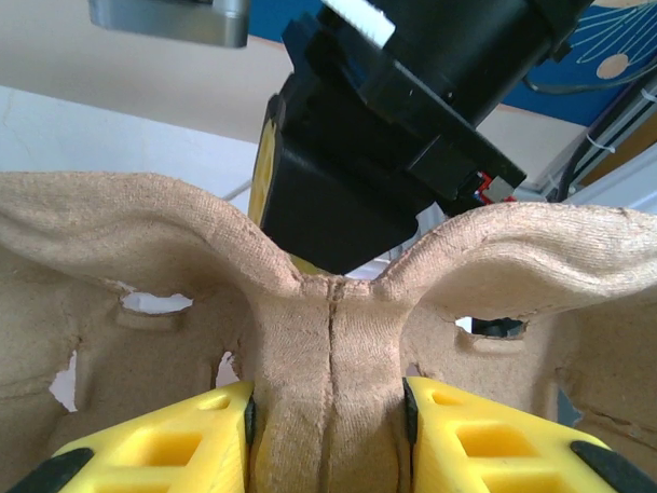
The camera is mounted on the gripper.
Seen from the camera, the black housing located at 377,168 lies at a depth of 138 mm.
The distance from the camera to the spot at 477,67 exceeds that to the spot at 16,238 by 37 mm.
The z-distance from the camera to the spot at 330,84 is 120 mm.
Of the spot at 380,400 and the spot at 109,301, the shallower in depth is the spot at 380,400.
In the depth comparison of the spot at 524,44 and the spot at 594,170, the closer one is the spot at 524,44.
